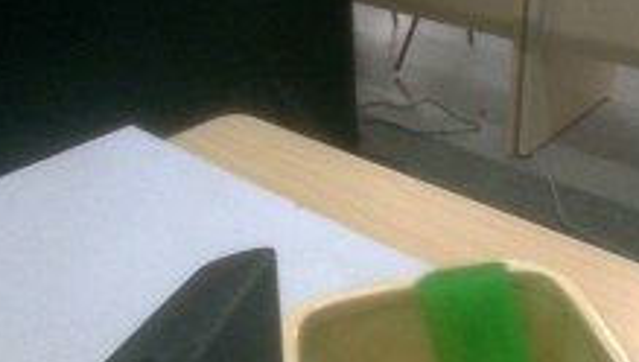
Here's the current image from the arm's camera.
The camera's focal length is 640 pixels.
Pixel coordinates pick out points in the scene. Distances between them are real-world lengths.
How much is the distance from the spot at (634, 1) to the spot at (637, 290)? Use a full sentence.
=> Measured point to point, the spot at (634, 1) and the spot at (637, 290) are 1175 millimetres apart.
How distant is the spot at (109, 281) from the spot at (59, 182)? Use a full sentence.
=> The distance separating the spot at (59, 182) and the spot at (109, 281) is roughly 128 millimetres.
Give the depth of the spot at (363, 199) relative to the camera. Use a full sentence.
=> Relative to the camera, the spot at (363, 199) sits at a depth of 448 millimetres.
The spot at (278, 249) and the spot at (634, 1): which one is nearer to the camera? Use a full sentence.
=> Looking at the spot at (278, 249) and the spot at (634, 1), the camera sits closer to the spot at (278, 249).
Depth to the spot at (240, 54), please. Use a full sentence.
=> From where the picture was taken, the spot at (240, 54) is about 927 millimetres away.
Checking: how far is the spot at (59, 182) from my camera right now? Use a full sentence.
=> Seen from the camera, the spot at (59, 182) lies at a depth of 469 millimetres.
